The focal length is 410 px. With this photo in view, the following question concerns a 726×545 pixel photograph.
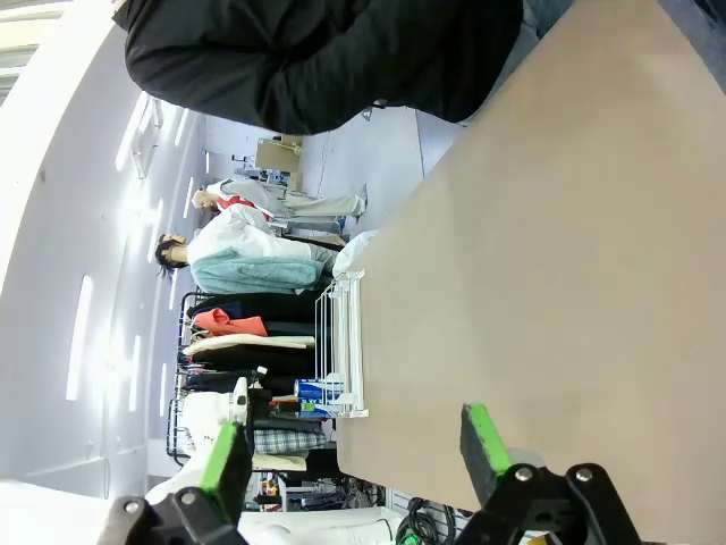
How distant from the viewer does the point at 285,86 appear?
46.4cm

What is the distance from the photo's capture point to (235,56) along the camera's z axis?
461 millimetres
